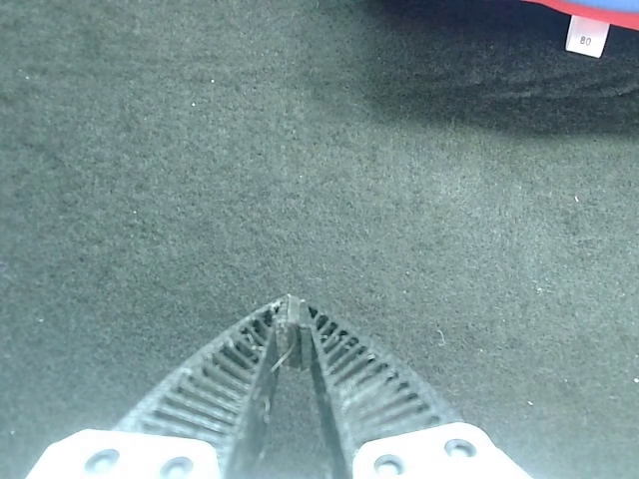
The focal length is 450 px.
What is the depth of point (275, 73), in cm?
17.3
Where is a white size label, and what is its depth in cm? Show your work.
Pixel: (581, 39)
Opposite edges: (567, 32), (605, 41)
Size in pixels = √((605 − 567)² + (41 − 32)²) = 39 px
Actual size ≈ 1.5 cm
Distance from the camera = focal length × actual size ÷ size in pixels = 450 × 1.5 ÷ 39 = 17.3 cm
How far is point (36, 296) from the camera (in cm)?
15.0
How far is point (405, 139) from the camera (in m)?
0.168
